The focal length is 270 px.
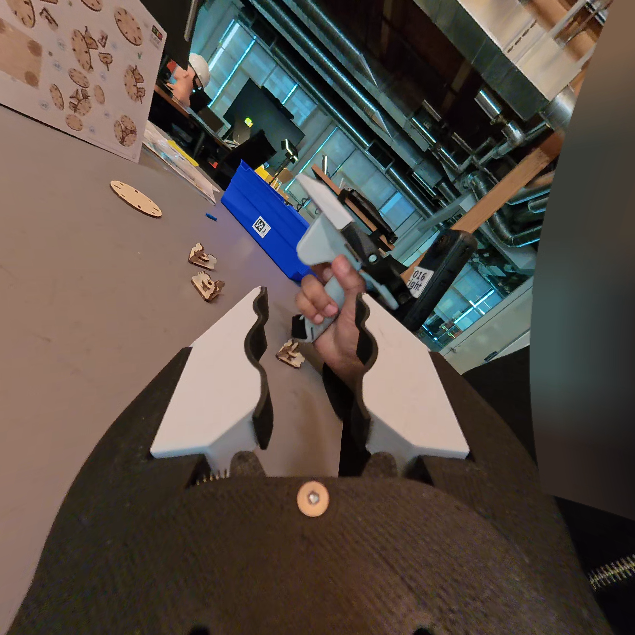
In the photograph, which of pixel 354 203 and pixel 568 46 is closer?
pixel 354 203

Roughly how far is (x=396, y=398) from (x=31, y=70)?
42.5 cm

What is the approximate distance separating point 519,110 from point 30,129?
10.411 feet

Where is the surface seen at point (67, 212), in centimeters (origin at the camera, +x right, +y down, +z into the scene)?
(-19.1, -8.0, 20.4)

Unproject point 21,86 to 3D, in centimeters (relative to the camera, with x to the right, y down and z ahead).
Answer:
(-27.6, -21.6, 24.9)

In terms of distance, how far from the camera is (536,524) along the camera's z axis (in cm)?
5.0

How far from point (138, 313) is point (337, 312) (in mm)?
171

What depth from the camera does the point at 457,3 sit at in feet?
6.390

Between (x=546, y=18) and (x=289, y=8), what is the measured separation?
433.9 cm

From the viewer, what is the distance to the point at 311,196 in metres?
0.237

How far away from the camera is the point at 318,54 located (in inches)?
179.15

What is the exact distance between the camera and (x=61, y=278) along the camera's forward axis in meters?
0.157

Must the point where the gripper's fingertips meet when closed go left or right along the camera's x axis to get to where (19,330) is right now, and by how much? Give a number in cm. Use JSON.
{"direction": "left", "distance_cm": 13.6}

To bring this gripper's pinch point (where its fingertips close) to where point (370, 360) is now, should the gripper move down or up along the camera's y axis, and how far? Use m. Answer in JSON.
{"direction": "down", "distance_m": 0.030}

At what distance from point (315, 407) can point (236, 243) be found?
33.7cm

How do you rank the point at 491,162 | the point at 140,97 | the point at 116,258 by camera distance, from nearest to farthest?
the point at 116,258
the point at 140,97
the point at 491,162

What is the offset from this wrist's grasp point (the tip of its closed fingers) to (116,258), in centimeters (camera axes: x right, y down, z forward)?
(-15.7, -3.2, 5.5)

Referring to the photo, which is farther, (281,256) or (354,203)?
(354,203)

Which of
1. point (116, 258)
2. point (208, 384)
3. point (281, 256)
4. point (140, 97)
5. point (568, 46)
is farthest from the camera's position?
point (568, 46)

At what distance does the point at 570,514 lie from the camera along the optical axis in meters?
0.167

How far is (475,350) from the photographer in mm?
3420

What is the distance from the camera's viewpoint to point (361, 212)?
173.2cm

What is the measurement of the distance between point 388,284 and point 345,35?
5551 mm

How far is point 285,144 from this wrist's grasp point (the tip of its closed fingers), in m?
4.243

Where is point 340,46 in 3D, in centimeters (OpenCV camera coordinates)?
(34.7, -416.1, 408.5)

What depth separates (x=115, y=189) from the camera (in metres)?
0.282

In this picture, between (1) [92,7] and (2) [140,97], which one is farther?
(2) [140,97]
